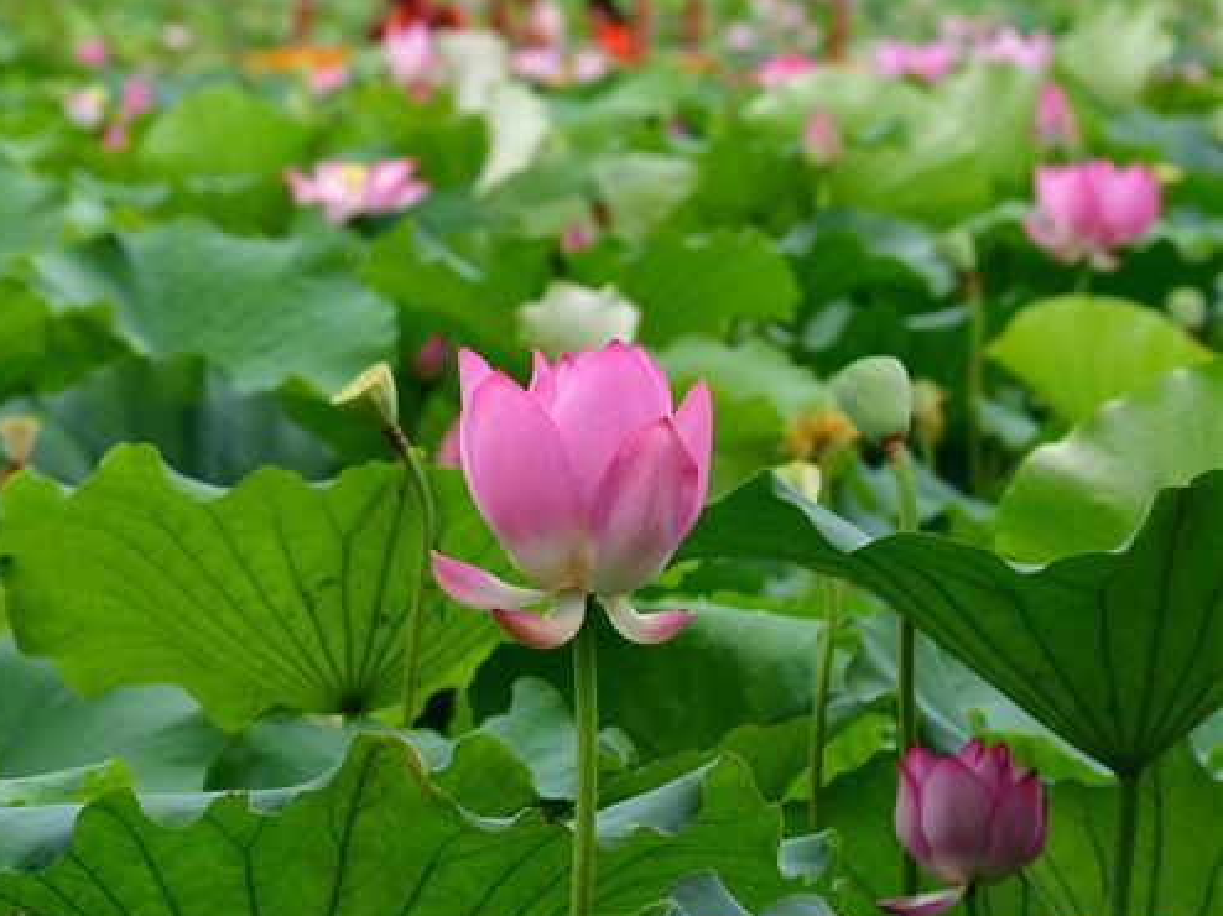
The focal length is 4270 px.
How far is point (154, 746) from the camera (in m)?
2.620
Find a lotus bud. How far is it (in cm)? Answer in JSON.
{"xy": [966, 820], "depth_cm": 224.0}
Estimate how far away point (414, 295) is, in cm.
365.9
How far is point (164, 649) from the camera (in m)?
2.644
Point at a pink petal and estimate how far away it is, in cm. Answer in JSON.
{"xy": [521, 481], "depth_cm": 205.6}
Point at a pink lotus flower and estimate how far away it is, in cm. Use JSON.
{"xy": [580, 488], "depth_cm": 205.6}
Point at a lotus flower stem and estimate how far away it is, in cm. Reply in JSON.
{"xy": [904, 639], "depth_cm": 235.3}
